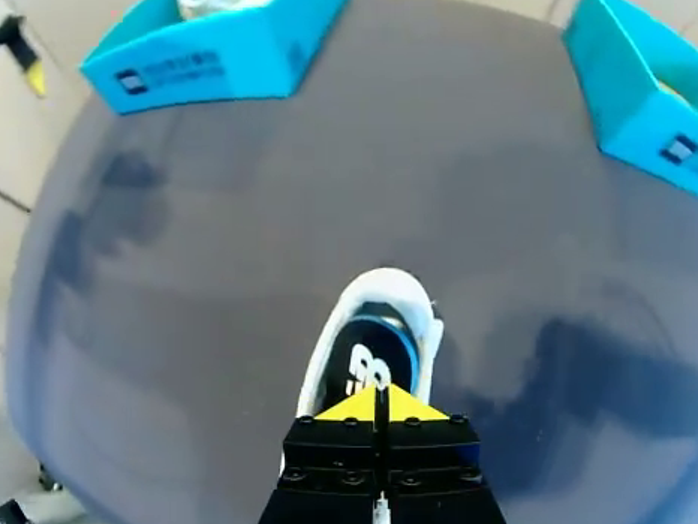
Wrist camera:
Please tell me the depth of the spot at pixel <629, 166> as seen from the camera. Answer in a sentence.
The distance between the lens and the spot at pixel <629, 166> is 28.7 centimeters.

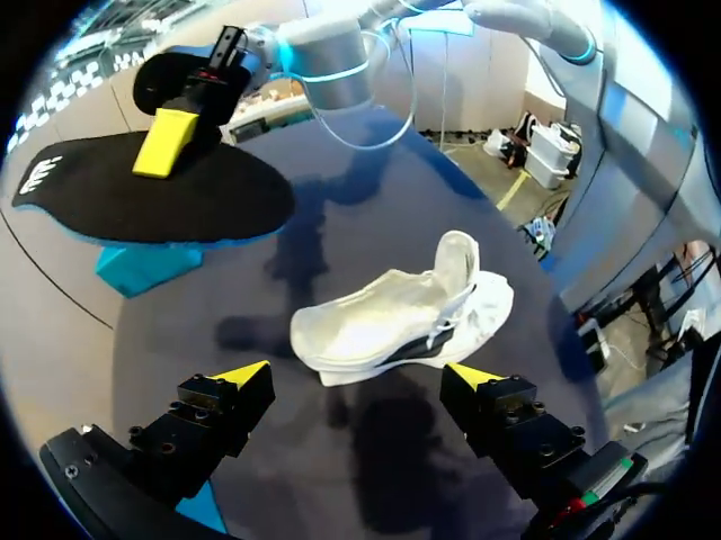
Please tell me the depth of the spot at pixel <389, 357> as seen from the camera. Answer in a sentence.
The distance between the lens and the spot at pixel <389, 357> is 24.0 centimeters.

